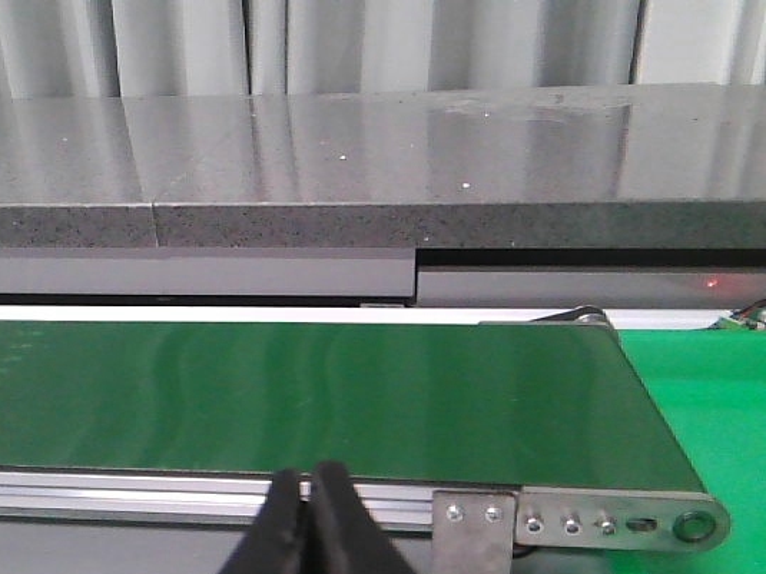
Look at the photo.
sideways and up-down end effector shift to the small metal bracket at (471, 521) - Right 2.7 inches / down 4.2 inches
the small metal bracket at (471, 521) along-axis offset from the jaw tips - 5.8 inches
